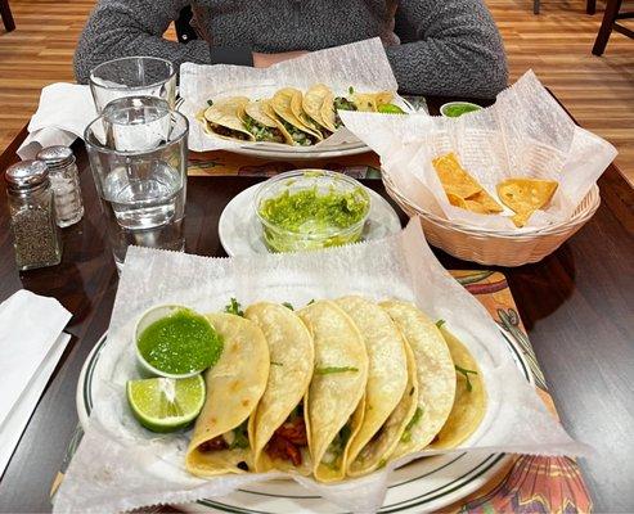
Give me the depth of the woven wicker basket at pixel (495,240). Use cm.
Answer: 92.4 centimeters
How far apart, point to point, are the white paper liner in basket at pixel (491,153) and pixel (445,251)? Use cm.
Answer: 15.3 centimeters
How much more distant from the viewpoint is the white plate with tacos at pixel (287,120) than pixel (445,251)? Use cm.
Answer: 16.6 centimeters
Range to the white ceramic dish at pixel (251,229)? Use cm.
Answer: 99.1 centimeters
what depth is the drinking glass of water at pixel (140,174) at
Use cm.
Answer: 93.7 centimeters
What's the depth of the patterned placemat at pixel (278,166) in this frame? Use cm.
Answer: 111.7 centimeters
Quick one: depth of the white paper liner in basket at pixel (491,153)? Use cm.
Answer: 107.1 centimeters
